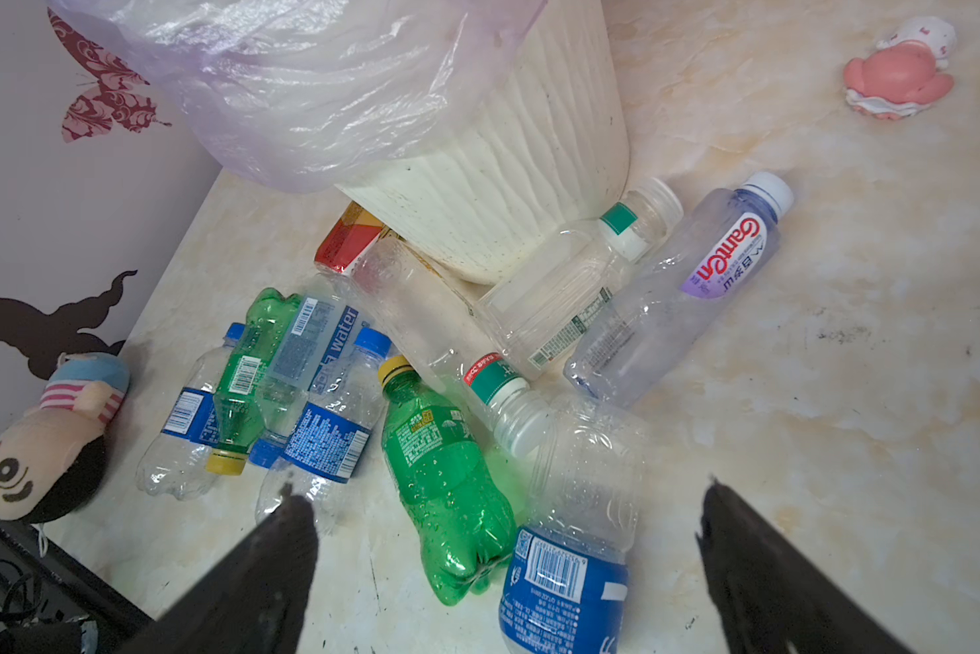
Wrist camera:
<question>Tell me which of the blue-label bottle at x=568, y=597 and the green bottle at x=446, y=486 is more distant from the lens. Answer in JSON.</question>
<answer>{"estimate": "green bottle"}</answer>
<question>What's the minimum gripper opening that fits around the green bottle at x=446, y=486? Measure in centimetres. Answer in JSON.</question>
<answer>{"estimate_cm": 5.9}</answer>
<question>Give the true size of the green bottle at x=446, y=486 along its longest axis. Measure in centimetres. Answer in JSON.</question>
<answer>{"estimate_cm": 14.8}</answer>
